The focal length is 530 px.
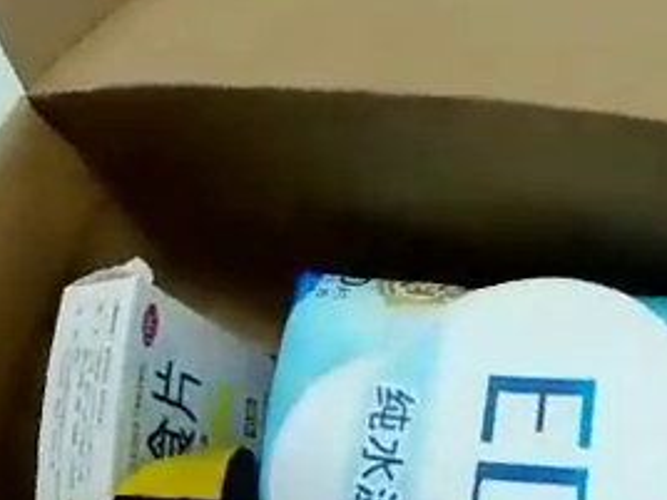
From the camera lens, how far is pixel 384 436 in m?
0.081

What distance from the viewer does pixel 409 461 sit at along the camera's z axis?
7.8 cm

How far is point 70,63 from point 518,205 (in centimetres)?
12.0

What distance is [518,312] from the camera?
0.083 m

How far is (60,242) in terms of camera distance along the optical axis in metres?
0.135

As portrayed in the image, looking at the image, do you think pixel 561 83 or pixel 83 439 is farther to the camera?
pixel 83 439

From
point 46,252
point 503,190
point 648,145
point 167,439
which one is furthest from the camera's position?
point 46,252

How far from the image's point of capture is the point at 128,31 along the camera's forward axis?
127 mm

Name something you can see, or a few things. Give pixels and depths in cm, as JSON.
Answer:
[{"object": "small white paperboard carton", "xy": [128, 379], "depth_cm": 9.9}, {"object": "shoe box", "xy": [588, 93], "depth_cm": 6.7}]

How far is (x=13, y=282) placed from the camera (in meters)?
0.124

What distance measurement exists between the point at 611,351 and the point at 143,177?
11.7cm

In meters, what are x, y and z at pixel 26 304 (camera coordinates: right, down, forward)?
(-0.087, 0.016, 0.128)

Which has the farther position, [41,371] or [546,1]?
[41,371]

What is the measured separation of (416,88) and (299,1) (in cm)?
4.9

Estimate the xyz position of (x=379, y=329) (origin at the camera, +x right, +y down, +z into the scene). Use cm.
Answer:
(0.8, 1.4, 9.4)

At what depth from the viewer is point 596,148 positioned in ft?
0.228

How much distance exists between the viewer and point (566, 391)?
0.237 feet

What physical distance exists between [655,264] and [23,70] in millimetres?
162
